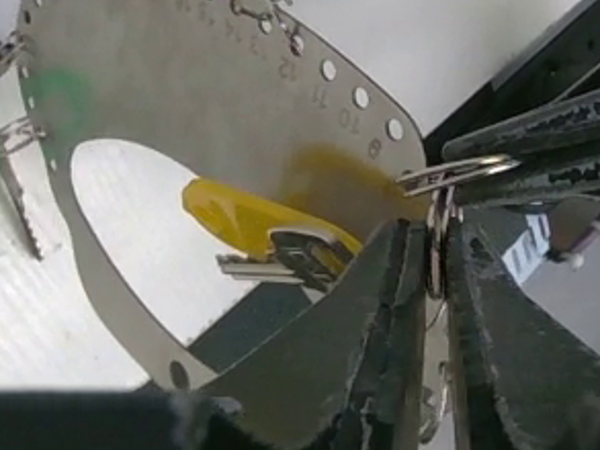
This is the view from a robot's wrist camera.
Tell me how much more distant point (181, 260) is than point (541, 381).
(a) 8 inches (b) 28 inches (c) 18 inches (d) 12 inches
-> d
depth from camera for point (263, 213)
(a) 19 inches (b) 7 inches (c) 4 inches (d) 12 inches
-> b
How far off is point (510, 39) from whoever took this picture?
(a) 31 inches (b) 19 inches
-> b
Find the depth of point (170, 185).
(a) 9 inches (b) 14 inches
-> b
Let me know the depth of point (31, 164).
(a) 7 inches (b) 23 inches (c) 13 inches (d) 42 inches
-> c
